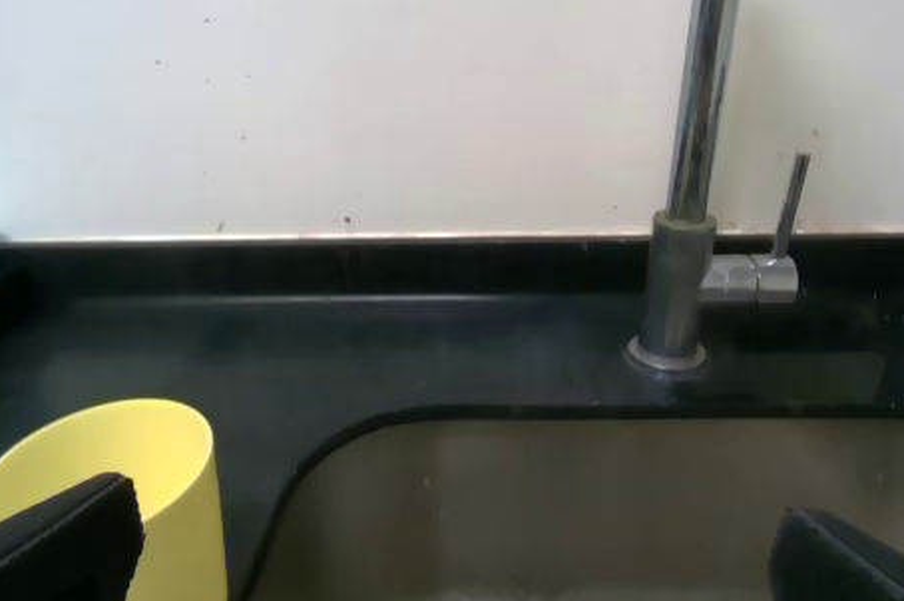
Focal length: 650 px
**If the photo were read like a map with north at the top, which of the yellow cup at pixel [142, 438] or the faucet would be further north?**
the faucet

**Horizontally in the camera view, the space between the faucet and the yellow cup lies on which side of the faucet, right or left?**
left

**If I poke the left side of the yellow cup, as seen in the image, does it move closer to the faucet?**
yes

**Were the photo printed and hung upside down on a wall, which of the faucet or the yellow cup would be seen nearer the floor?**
the faucet

